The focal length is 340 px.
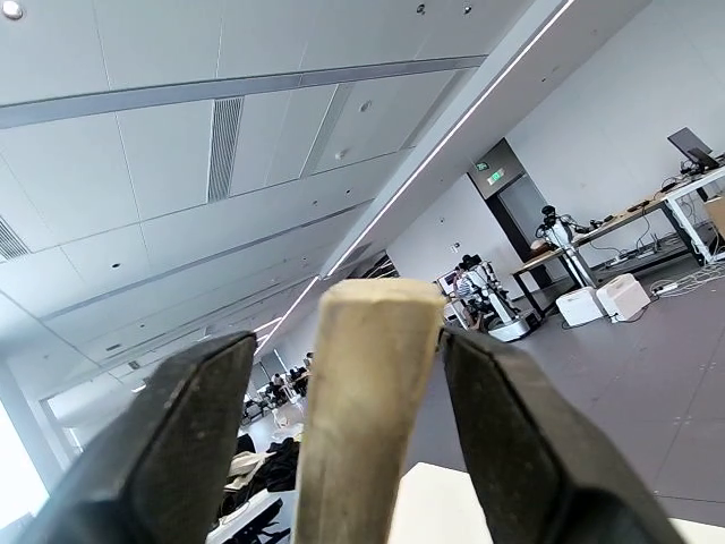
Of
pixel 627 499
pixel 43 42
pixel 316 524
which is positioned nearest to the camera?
pixel 627 499

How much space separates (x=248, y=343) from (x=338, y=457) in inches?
1.46

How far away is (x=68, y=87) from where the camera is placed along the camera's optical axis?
142.2 cm

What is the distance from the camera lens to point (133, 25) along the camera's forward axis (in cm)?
136.7

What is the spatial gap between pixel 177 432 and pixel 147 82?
2.07 m

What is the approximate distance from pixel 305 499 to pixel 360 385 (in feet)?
0.14

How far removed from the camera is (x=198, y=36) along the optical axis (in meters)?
1.54

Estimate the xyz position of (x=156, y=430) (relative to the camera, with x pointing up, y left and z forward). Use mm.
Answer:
(-22, 34, 58)

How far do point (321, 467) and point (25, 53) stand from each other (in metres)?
1.94

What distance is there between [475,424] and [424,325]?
0.080ft

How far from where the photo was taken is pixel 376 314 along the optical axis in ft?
0.27

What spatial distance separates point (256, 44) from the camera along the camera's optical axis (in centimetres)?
172.3

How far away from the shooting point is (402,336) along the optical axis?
8.3 cm

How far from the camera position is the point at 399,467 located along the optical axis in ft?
0.28

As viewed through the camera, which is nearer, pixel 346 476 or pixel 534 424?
pixel 534 424

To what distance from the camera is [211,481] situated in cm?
7.2

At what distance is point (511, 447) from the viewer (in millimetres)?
62

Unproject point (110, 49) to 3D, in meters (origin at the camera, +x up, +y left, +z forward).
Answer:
(1.036, 1.010, 1.393)

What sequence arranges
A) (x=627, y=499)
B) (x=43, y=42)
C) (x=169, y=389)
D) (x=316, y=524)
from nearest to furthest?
(x=627, y=499) → (x=169, y=389) → (x=316, y=524) → (x=43, y=42)

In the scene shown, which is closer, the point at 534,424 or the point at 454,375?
the point at 534,424

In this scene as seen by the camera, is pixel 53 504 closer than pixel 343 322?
Yes

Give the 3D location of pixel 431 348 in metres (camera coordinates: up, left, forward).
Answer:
(-0.012, -0.018, 0.084)

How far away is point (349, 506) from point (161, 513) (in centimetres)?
4.5
